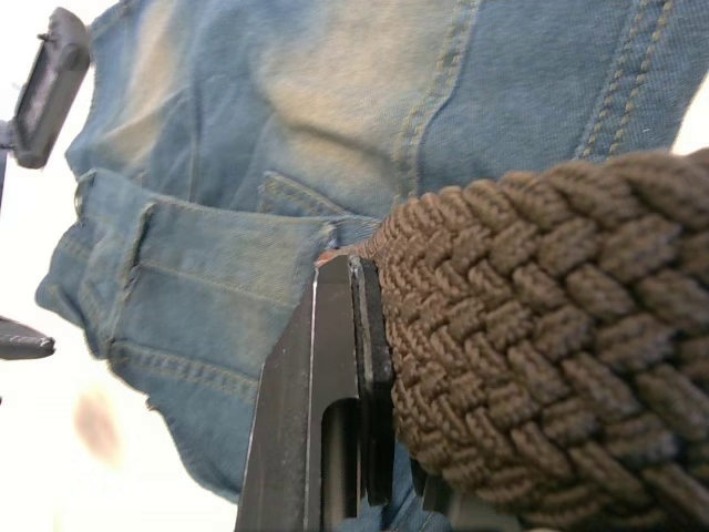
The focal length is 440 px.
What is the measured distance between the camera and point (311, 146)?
0.23m

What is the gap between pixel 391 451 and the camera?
0.06 m

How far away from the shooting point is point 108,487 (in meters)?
0.34

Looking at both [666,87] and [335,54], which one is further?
[335,54]

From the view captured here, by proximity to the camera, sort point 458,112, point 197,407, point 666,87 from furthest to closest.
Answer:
1. point 197,407
2. point 458,112
3. point 666,87

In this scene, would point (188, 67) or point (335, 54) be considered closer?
point (335, 54)

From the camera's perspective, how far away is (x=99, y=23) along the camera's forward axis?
48.7 cm

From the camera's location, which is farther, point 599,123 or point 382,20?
point 382,20

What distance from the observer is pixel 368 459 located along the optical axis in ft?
0.20

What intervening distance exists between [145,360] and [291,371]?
0.22 metres

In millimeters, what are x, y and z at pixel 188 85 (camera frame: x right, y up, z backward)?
(-119, 126, -315)

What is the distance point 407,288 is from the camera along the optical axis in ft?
0.22

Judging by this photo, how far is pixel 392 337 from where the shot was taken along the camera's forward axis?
65 mm

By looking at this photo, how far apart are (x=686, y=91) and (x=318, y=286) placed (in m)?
0.12

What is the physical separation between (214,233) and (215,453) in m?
0.12

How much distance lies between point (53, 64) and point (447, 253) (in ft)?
2.07

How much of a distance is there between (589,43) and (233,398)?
0.21 metres

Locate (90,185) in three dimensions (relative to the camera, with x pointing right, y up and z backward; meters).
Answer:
(-0.227, 0.065, -0.375)

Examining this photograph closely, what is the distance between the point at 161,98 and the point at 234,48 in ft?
0.31

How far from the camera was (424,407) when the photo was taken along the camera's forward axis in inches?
2.27

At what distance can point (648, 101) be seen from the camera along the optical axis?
127mm

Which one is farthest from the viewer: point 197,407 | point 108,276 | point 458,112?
point 108,276

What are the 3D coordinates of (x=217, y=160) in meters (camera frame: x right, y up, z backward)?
(-0.087, 0.064, -0.280)
